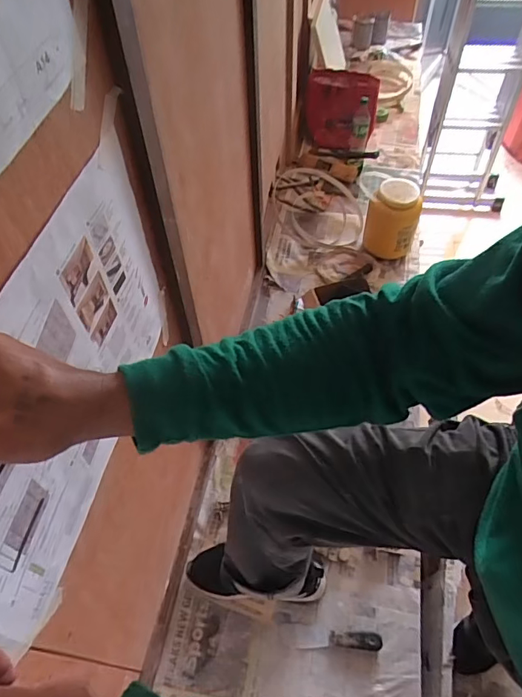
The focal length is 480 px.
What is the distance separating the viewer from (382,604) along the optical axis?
99.1 centimetres

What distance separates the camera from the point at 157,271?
0.723 meters

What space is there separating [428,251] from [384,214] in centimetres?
123.5

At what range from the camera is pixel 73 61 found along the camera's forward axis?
1.467ft

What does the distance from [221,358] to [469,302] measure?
173 millimetres

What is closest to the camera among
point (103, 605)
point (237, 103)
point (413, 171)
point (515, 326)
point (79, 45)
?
point (515, 326)

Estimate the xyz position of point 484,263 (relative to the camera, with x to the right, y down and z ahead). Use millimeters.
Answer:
(147, -56, 319)

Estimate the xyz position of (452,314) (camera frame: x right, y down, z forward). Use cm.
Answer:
(12.5, -2.2, 31.8)

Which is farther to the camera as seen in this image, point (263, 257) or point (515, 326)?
point (263, 257)

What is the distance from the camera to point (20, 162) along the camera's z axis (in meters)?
0.386

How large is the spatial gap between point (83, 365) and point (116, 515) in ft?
0.880

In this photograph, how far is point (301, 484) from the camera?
611 millimetres

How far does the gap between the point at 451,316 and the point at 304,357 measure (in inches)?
4.16

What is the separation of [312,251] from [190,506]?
0.888m

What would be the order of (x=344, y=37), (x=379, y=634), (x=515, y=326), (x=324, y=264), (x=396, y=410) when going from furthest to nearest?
(x=344, y=37)
(x=324, y=264)
(x=379, y=634)
(x=396, y=410)
(x=515, y=326)

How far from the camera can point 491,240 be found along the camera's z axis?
250.7 centimetres

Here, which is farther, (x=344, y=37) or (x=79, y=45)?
(x=344, y=37)

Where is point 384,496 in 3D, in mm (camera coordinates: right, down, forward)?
(147, 176, 576)

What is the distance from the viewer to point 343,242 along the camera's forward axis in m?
1.566

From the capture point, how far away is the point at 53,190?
44.1 centimetres

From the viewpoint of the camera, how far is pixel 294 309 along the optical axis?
1.421 m

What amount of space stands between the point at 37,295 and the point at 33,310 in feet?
0.048

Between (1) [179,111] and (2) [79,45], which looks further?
(1) [179,111]
